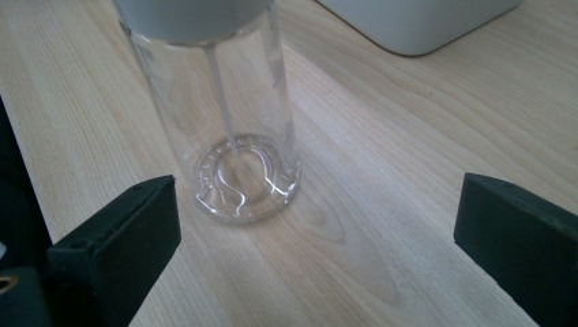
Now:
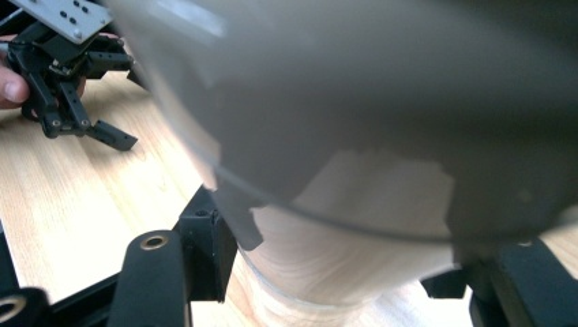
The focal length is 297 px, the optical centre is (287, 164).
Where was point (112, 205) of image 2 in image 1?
[91, 21]
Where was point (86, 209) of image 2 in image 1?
[64, 23]
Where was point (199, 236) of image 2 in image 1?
moved
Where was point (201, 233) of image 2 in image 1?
moved
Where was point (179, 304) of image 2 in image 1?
on the gripper
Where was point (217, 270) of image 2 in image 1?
moved
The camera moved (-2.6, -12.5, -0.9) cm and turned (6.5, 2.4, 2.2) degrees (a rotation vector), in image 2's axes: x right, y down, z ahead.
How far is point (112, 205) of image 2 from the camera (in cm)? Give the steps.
In image 1: (91, 21)
Lens distortion: small
With the camera's turn undone = (91, 21) rotated by (-6.5, -2.4, -2.2) degrees = (77, 65)
Disparity in y = 65 − 205 = -140 px
Pixels from centre = 65 − 164 = -99 px
Depth = (focal length × move down − pixels from centre × move ahead) ÷ disparity = (297 × (-12.5) − (-99) × (-0.9)) ÷ (-140) = (-3712.5 − 89.1) ÷ (-140) = -3801.6 ÷ (-140) = 27.2 cm
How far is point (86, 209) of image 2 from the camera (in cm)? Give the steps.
In image 1: (64, 23)
Lens distortion: small
With the camera's turn undone = (64, 23) rotated by (-6.5, -2.4, -2.2) degrees = (50, 67)
Disparity in y = 67 − 209 = -142 px
Pixels from centre = 67 − 164 = -97 px
Depth = (focal length × move down − pixels from centre × move ahead) ÷ disparity = (297 × (-12.5) − (-97) × (-0.9)) ÷ (-142) = (-3712.5 − 87.3) ÷ (-142) = -3799.8 ÷ (-142) = 26.8 cm
